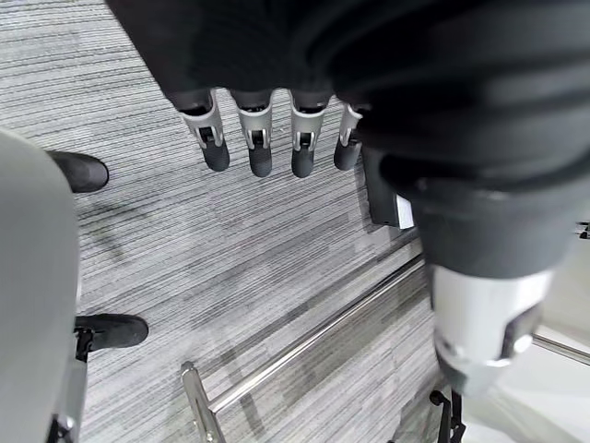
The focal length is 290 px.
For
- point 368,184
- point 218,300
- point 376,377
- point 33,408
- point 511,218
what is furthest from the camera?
point 376,377

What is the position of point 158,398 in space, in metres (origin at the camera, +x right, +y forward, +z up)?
(-0.310, 0.630, -0.348)

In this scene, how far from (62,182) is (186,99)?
0.351 ft

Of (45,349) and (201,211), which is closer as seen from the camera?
(45,349)

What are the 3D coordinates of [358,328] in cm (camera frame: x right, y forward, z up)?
(19.0, 95.5, -29.8)

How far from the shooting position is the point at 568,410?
3.139ft

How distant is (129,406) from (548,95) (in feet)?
2.546

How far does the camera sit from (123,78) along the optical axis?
1.663ft

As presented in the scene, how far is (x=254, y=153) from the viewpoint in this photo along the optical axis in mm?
170

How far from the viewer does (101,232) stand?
1.729ft

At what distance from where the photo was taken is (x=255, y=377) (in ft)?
1.825

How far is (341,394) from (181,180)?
32.60 inches

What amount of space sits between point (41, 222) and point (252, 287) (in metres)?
0.604

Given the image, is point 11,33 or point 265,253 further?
point 265,253

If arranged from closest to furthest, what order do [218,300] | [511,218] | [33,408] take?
[511,218], [33,408], [218,300]

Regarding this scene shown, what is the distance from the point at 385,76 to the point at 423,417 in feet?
5.218

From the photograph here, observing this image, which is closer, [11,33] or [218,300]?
[11,33]

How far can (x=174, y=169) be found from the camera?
0.575 metres

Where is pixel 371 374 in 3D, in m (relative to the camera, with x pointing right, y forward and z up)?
(0.250, 1.030, -0.485)

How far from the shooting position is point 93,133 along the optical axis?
49.7cm

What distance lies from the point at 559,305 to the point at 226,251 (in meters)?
1.014

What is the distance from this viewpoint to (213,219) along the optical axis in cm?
63.2

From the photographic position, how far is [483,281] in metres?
0.055
